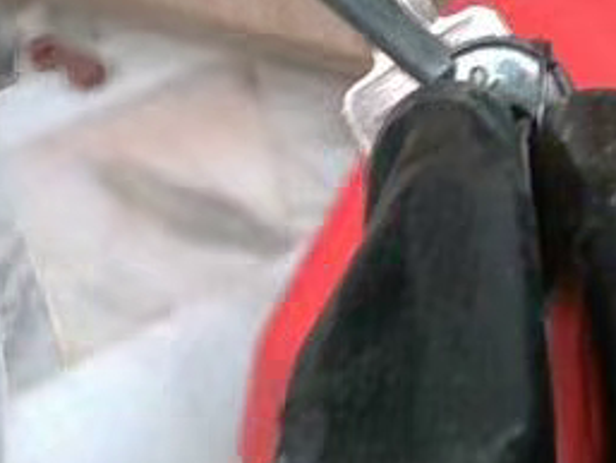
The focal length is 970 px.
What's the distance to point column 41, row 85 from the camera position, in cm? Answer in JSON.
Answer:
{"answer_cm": 113.9}
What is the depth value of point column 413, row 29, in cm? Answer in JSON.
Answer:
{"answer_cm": 10.7}
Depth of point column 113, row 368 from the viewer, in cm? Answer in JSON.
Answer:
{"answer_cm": 86.4}
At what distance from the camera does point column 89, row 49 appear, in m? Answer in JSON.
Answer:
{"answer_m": 1.170}
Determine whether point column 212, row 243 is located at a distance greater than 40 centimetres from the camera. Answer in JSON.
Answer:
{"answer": true}
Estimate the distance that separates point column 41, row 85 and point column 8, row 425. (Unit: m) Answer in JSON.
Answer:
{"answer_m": 0.437}
